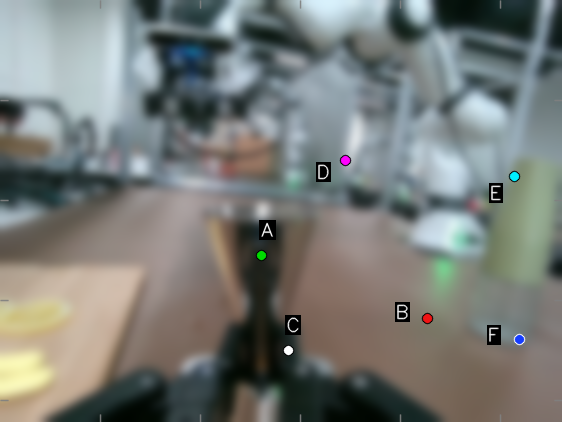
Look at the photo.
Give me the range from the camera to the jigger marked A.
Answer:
About 11.8 cm.
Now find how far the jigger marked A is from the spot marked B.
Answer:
Straight line: 44.1 cm.
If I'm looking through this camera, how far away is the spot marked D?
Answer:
Looks like 220.9 cm.
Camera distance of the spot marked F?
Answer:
Its depth is about 42.9 cm.
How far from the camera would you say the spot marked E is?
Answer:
About 42.7 cm from the camera.
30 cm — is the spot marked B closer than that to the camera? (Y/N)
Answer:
N
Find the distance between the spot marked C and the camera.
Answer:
Approximately 13.4 cm.
